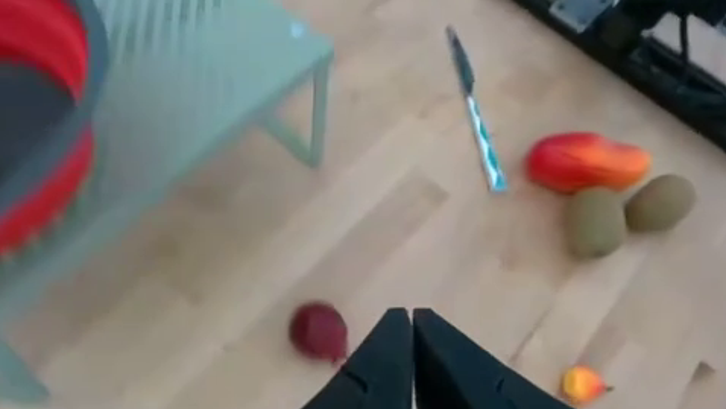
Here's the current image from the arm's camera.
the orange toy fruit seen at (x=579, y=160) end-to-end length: 12 cm
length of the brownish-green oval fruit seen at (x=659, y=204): 7 cm
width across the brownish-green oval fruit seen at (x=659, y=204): 5 cm
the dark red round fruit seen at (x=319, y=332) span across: 5 cm
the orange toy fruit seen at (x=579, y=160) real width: 5 cm
